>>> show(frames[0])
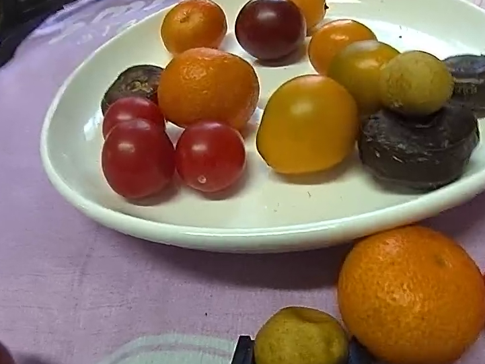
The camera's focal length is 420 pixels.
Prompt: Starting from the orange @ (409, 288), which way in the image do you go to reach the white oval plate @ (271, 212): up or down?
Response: up

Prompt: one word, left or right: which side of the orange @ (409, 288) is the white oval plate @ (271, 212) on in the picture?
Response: left

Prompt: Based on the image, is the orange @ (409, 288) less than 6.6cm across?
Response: yes

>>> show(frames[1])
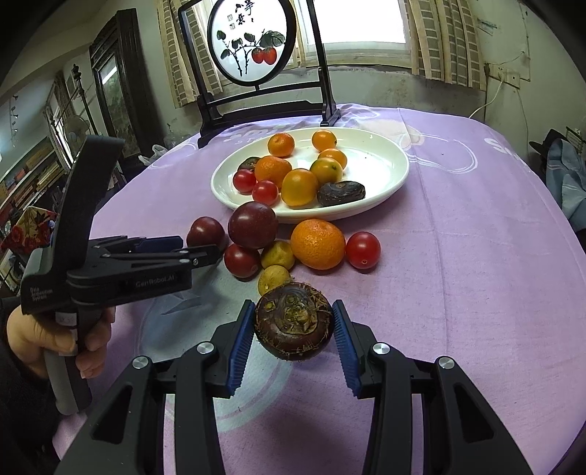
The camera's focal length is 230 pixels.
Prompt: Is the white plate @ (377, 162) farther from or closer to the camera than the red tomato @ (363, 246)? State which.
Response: farther

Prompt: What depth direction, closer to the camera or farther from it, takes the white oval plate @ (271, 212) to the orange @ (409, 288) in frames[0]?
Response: closer

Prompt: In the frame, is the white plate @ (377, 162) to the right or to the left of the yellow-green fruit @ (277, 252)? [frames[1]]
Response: right

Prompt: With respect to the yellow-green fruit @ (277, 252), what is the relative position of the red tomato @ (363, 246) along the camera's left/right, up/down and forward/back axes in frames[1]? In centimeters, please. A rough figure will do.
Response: 7 to the right, 1 up and 1 back

